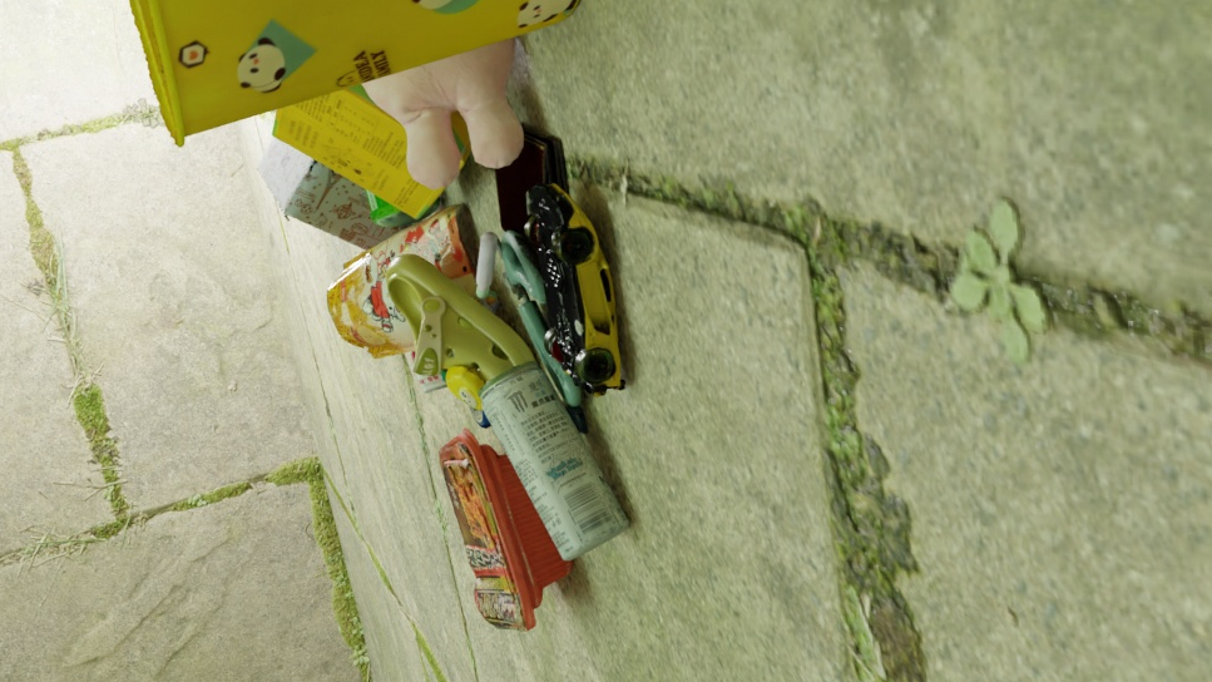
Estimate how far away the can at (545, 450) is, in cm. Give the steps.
Opposite edges: (506, 373), (599, 546)
True size ≈ 15.1 cm
Size in pixels = √((599 - 506)² + (546 - 373)²) = 196 px
Focal length ≈ 1150 px
Depth = focal length · true size / size in pixels = 1150 · 15.1 / 196 = 88.6 cm
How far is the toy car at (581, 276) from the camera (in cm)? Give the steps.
Opposite edges: (554, 184), (597, 393)
True size ≈ 14.5 cm
Size in pixels = √((597 - 554)² + (393 - 184)²) = 213 px
Depth = focal length · true size / size in pixels = 1150 · 14.5 / 213 = 78.3 cm
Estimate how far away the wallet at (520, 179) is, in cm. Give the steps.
Opposite edges: (558, 137), (503, 228)
True size ≈ 8.0 cm
Size in pixels = √((558 - 503)² + (228 - 137)²) = 106 px
Depth = focal length · true size / size in pixels = 1150 · 8.0 / 106 = 86.8 cm
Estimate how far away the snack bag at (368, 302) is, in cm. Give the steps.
Opposite edges: (464, 204), (349, 343)
True size ≈ 17.7 cm
Size in pixels = √((464 - 349)² + (343 - 204)²) = 180 px
Depth = focal length · true size / size in pixels = 1150 · 17.7 / 180 = 113.1 cm
